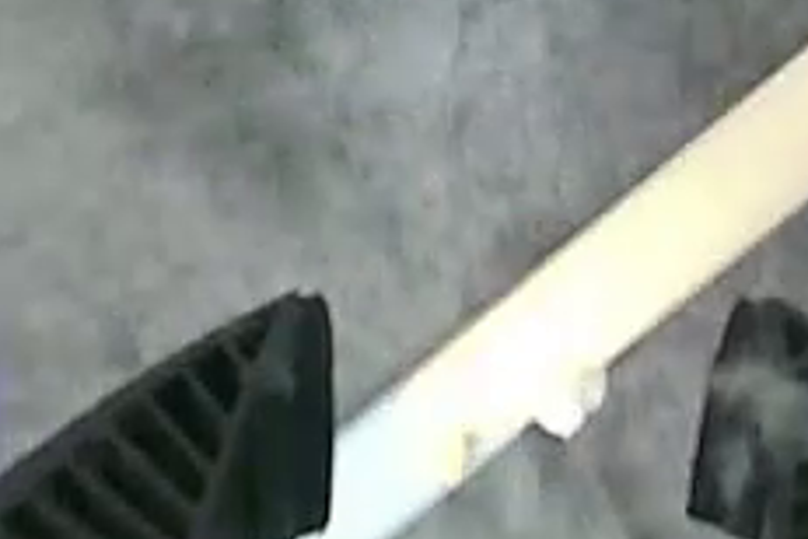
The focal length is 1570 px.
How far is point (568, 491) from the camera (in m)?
0.17
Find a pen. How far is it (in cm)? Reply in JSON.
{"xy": [715, 197], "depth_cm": 16.3}
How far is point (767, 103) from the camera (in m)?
0.16
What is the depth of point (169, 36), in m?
0.18
